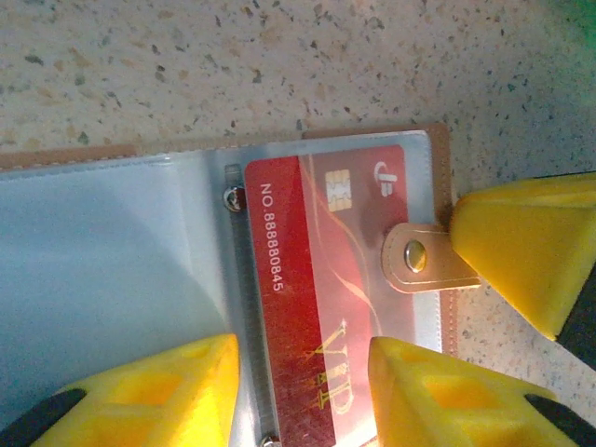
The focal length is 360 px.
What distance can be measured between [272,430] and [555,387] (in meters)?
0.170

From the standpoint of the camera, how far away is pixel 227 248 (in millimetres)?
91

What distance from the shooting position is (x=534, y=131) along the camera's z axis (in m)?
0.155

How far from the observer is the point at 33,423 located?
54mm

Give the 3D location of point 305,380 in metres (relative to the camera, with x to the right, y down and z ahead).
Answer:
(0.002, 0.044, 0.100)

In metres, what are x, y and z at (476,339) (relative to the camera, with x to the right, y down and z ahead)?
(0.075, 0.049, 0.152)

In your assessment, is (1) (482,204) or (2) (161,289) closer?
(2) (161,289)

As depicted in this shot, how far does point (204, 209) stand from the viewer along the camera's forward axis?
3.45 inches

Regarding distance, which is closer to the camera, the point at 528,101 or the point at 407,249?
the point at 407,249

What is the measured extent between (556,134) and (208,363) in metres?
0.177

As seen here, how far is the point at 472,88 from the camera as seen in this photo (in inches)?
5.29

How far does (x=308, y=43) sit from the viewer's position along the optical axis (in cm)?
10.1

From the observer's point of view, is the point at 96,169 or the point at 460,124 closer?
the point at 96,169

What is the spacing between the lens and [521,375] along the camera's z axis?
0.562 ft

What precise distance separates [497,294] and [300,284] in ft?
0.349

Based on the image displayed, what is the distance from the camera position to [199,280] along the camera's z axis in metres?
0.089

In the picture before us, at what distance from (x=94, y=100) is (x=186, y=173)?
0.081 feet
